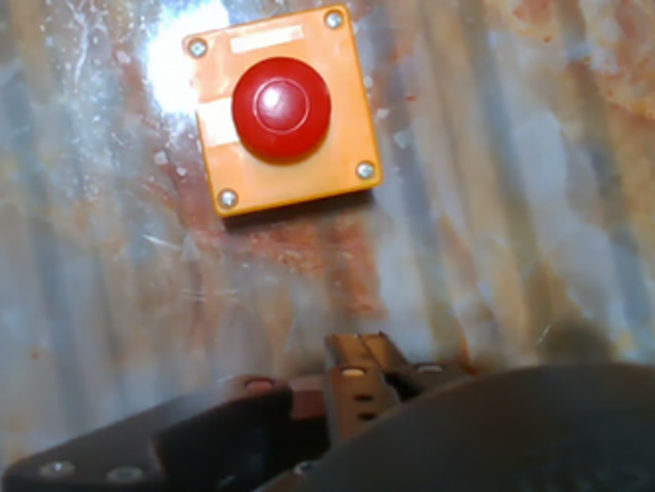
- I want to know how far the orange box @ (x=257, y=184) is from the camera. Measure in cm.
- about 37.2 centimetres
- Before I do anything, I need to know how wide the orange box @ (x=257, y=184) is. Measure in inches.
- about 2.7 inches
